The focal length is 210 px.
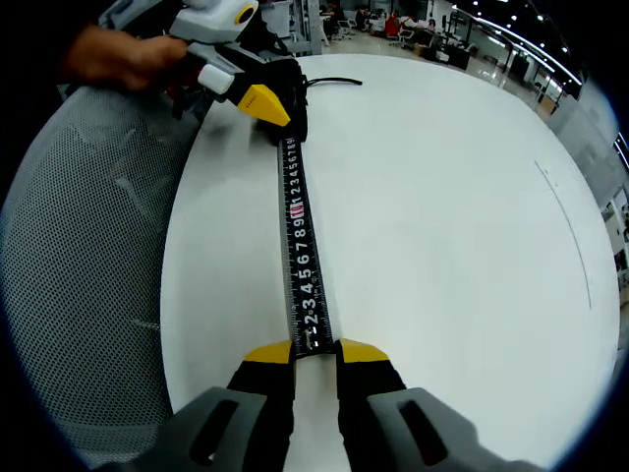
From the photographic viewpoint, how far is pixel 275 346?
0.314 ft

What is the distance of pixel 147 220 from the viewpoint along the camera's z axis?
170 mm

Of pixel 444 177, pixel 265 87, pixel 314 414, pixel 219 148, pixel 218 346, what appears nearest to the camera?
pixel 314 414

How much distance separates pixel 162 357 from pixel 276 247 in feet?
0.474

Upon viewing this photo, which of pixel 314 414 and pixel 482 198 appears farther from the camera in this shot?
pixel 482 198

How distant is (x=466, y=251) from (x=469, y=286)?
0.103ft

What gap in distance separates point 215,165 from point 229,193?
0.054m

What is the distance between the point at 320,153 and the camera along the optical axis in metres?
0.198

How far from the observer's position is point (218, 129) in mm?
239

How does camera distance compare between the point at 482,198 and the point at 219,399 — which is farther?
the point at 482,198

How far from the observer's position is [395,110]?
0.767 ft

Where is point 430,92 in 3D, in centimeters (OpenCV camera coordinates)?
(21.5, -28.5, 27.1)

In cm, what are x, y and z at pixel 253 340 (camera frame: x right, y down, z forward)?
(-4.5, 6.8, 12.9)

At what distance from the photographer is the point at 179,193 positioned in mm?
192

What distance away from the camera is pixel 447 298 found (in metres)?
0.131

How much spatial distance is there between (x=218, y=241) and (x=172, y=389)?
0.462 ft

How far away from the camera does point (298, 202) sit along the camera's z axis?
5.98 inches

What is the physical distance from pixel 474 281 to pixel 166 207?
12.72 inches

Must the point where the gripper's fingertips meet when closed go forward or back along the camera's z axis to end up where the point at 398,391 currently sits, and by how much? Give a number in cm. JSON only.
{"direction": "back", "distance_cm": 6.8}

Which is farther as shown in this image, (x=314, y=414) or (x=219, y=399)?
(x=314, y=414)

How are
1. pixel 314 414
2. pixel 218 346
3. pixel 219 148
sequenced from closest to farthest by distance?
pixel 314 414 → pixel 218 346 → pixel 219 148

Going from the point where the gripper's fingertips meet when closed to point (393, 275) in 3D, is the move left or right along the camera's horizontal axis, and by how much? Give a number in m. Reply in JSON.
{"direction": "right", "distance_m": 0.051}

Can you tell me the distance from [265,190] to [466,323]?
0.205 metres

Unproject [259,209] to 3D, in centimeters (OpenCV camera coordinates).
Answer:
(-4.9, -2.9, 17.3)

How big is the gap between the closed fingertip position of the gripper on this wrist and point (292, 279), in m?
0.044

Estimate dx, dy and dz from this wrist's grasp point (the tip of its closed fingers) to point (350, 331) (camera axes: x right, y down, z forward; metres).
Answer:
(0.018, -0.003, 0.003)

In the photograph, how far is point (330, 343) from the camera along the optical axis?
110mm
